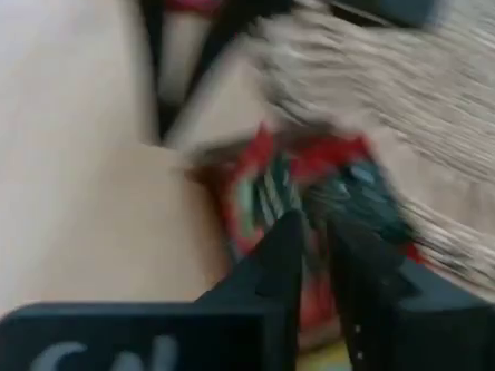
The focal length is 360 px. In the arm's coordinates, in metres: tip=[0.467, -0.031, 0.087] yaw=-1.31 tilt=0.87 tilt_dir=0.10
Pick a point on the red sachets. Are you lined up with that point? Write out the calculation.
Red sachets: pixel (284, 193)
Where the gripper would land, going straight down: (260, 286)
Error right in the image ≈ 0.001 m
Error up in the image ≈ 0.029 m
Image right, in the arm's axes = (cos(yaw), sin(yaw)) = (cos(-1.31), sin(-1.31)) = (0.258, -0.966)
Image up, in the arm's axes = (-sin(yaw), cos(yaw)) = (0.966, 0.258)
Move = error right · image right + error up · image up = 0.001 · (0.258, -0.966) + 0.029 · (0.966, 0.258) = (0.028, 0.007) m
New position = tip + move = (0.467, -0.031) + (0.028, 0.007) = (0.495, -0.024) m
Length of the move = √(0.028² + 0.007²) = 0.029 m
Lined up (within 0.02 m)? 0.029 ≥ 0.02, so no
